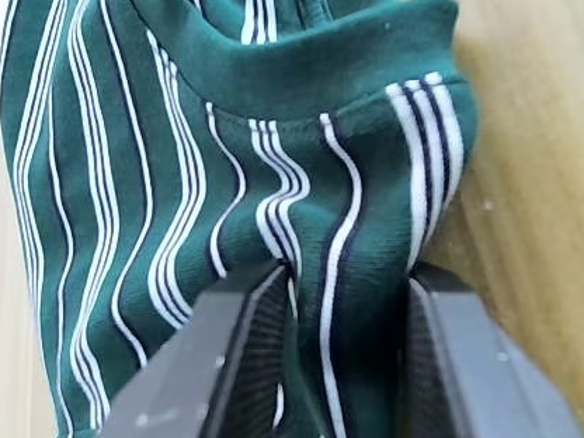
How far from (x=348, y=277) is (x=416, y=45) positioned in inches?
1.79

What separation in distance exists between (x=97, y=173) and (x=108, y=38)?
45mm

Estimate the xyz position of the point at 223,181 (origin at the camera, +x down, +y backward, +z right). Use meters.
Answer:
(-0.009, -0.110, -0.017)

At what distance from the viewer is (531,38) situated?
0.275 ft

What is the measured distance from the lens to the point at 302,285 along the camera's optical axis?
0.087 meters

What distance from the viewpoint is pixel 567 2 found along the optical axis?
80 millimetres

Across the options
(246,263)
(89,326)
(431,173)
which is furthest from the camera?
(89,326)

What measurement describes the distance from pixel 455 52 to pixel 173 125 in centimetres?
7.8

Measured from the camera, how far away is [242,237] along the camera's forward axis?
0.101m

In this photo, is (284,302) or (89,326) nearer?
(284,302)

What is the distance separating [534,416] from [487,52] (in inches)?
2.91

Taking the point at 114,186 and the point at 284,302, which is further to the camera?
the point at 114,186

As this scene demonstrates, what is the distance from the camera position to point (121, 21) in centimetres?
14.4

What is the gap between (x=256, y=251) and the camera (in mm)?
99

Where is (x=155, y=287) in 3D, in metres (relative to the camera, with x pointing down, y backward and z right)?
(0.019, -0.120, -0.037)

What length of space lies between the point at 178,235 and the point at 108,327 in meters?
0.038

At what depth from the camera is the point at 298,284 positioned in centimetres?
8.8

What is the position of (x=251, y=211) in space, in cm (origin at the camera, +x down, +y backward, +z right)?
(-0.2, -10.0, -0.9)

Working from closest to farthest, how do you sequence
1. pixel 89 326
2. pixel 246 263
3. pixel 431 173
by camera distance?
pixel 431 173 → pixel 246 263 → pixel 89 326

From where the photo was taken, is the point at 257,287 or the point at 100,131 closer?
the point at 257,287

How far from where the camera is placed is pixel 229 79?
0.353 feet

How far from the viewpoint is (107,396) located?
138 millimetres

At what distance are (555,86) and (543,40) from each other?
0.010 m
